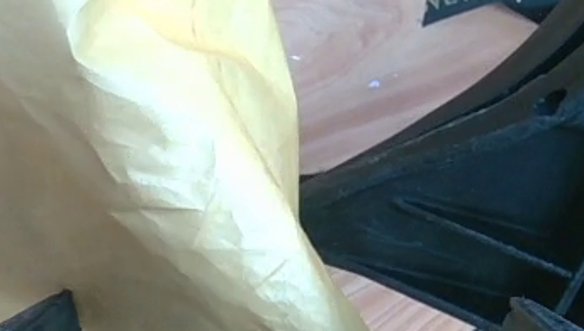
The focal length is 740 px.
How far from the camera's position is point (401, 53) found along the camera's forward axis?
0.37 metres

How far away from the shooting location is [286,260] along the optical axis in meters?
0.14

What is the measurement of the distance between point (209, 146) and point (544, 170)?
88mm

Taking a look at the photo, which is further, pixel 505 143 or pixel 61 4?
pixel 505 143

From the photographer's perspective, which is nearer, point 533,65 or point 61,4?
point 61,4

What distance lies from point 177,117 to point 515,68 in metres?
0.10

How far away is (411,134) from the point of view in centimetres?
19.4

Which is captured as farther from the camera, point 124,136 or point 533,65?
point 533,65

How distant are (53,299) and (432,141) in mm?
99

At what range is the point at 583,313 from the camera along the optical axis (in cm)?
17.6

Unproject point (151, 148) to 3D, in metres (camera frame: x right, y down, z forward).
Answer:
(-0.025, -0.003, 0.132)

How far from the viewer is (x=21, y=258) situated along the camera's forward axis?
156 millimetres

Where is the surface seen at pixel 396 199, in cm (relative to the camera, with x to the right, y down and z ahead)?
(2.7, 0.9, 18.8)

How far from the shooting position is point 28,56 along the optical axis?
130 mm

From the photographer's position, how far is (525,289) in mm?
188

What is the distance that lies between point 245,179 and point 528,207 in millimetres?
84

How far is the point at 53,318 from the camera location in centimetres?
12.9

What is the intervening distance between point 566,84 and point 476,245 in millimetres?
47

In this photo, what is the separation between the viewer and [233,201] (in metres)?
0.14

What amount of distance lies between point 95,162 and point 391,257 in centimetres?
9.1

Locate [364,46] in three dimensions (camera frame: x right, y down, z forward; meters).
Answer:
(0.035, -0.056, 0.358)
